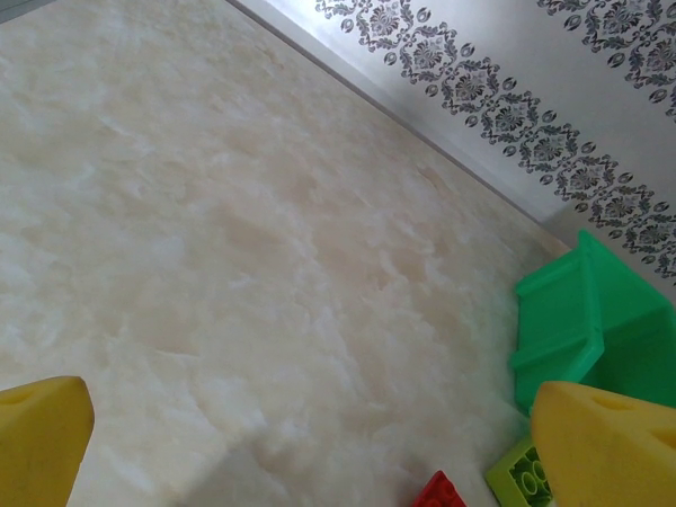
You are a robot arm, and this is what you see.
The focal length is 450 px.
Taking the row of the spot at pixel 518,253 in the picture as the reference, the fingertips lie below it.
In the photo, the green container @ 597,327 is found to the right of the gripper.
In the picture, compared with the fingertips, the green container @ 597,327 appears higher.
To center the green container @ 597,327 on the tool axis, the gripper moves 21 cm to the right and 12 cm down.
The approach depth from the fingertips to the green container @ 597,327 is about 19 cm.
